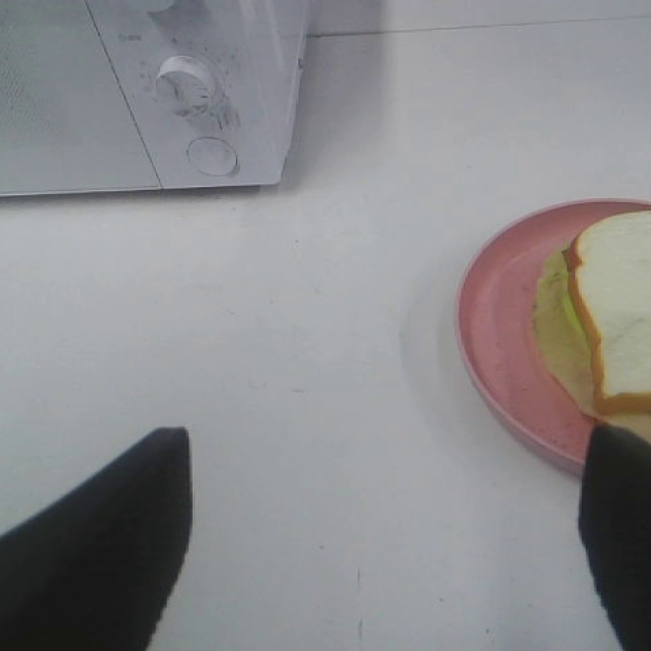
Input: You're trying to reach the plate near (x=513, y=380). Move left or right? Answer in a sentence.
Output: From the hand's current position, the plate near (x=513, y=380) is to the right.
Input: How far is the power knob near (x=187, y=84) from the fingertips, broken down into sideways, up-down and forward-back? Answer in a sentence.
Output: The move that takes the tool tip to the power knob near (x=187, y=84), in its own frame, is 0.120 m left, 0.045 m up and 0.356 m forward.
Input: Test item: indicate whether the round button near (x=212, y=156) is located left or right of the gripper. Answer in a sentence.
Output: With the gripper as reference, the round button near (x=212, y=156) sits to the left.
